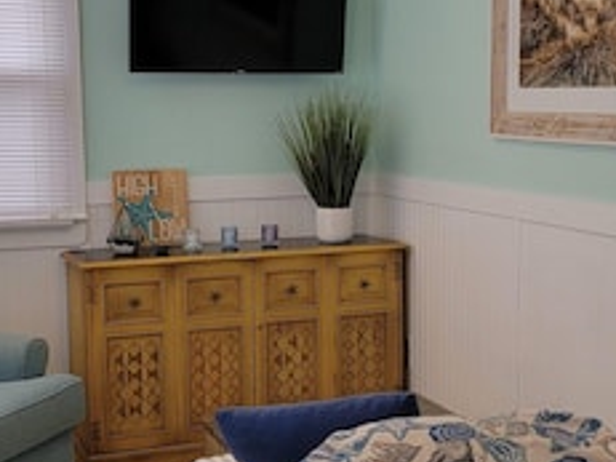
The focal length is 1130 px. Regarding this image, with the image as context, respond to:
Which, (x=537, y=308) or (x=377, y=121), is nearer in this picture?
(x=537, y=308)

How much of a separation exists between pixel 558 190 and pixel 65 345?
2139 mm

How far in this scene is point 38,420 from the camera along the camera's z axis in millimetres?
3604

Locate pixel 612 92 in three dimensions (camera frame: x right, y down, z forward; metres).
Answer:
(0.92, -0.42, 3.42)

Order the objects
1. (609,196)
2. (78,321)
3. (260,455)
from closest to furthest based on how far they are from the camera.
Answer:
(260,455), (609,196), (78,321)

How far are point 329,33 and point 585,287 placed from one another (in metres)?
1.78

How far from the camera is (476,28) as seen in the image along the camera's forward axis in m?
4.16

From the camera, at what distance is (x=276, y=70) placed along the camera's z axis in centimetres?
476

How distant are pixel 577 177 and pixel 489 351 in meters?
0.84

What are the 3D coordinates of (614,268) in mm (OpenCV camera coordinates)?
(933, 114, 3432)

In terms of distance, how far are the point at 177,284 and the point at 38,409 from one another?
88 centimetres

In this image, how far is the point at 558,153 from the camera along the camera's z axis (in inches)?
145

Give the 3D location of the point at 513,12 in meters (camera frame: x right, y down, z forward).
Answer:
(0.71, -0.75, 3.90)

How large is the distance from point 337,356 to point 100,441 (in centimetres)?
103

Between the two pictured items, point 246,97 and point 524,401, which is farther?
point 246,97

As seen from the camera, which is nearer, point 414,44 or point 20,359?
point 20,359

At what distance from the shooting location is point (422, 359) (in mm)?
4672

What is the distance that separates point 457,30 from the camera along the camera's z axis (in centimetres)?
429

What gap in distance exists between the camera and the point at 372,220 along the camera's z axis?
5.02 meters

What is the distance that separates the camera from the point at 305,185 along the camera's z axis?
482cm

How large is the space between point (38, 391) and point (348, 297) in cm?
144

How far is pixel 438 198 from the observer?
14.6ft

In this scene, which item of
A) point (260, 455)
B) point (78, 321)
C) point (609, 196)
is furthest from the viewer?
point (78, 321)
